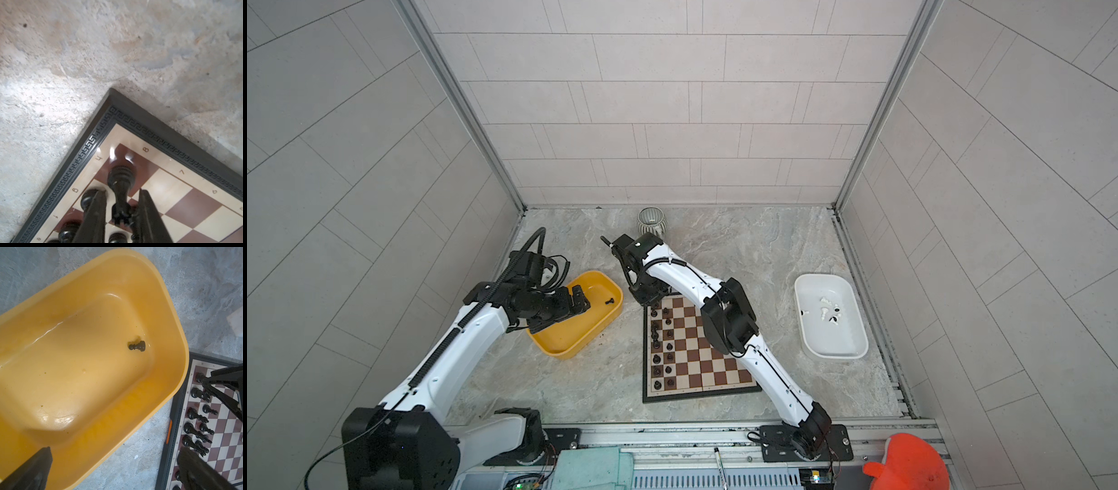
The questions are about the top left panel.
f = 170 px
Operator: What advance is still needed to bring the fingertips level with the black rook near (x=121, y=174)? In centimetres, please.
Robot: About 1.4 cm.
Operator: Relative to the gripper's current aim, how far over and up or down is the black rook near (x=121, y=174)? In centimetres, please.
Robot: Right: 0.1 cm; up: 0.4 cm.
